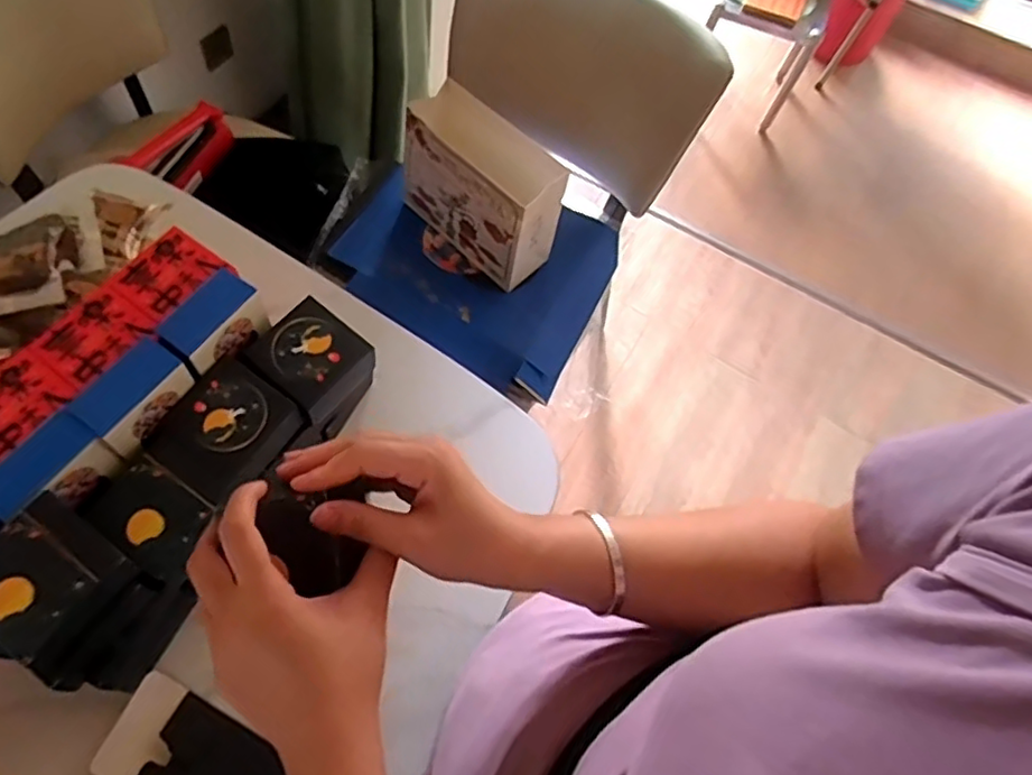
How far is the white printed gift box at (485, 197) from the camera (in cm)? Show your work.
Edges: (406, 117), (551, 246)
Real span ≈ 31.7 cm
Apparent span = √((551 - 406)² + (246 - 117)²) = 194 px
Focal length ≈ 680 px
Distance from the camera = focal length × real span / apparent span = 680 × 31.7 / 194 = 111.1 cm
